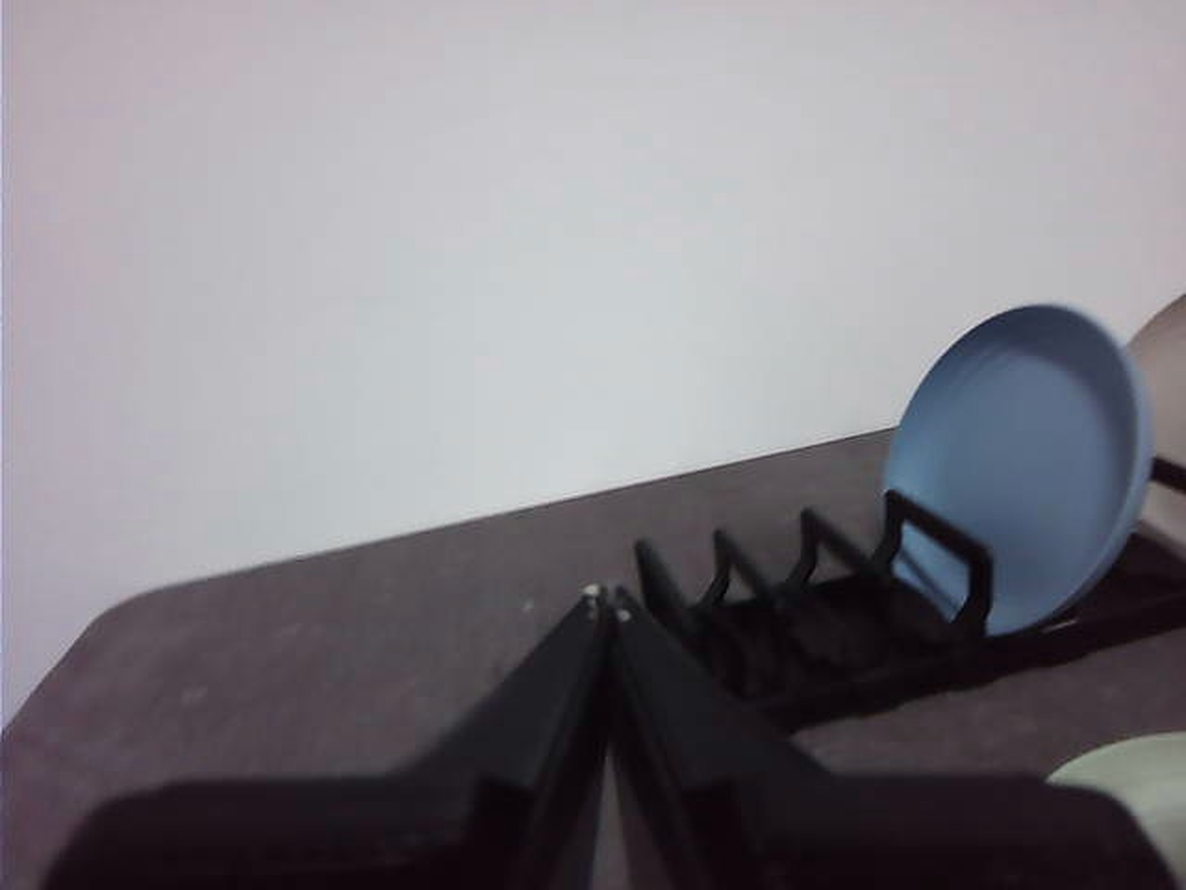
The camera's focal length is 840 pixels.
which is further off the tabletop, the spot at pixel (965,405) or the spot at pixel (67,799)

spot at pixel (965,405)

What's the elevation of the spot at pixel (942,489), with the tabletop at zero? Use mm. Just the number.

67

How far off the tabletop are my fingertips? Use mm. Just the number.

239

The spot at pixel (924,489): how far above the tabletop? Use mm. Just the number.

66

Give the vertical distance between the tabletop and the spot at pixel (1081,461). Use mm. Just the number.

110

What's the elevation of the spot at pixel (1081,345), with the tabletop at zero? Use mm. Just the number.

164

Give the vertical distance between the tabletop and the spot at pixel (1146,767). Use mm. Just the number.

20

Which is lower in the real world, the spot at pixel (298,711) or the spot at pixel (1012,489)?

spot at pixel (298,711)

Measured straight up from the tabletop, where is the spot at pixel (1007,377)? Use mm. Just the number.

137

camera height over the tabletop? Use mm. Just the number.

306

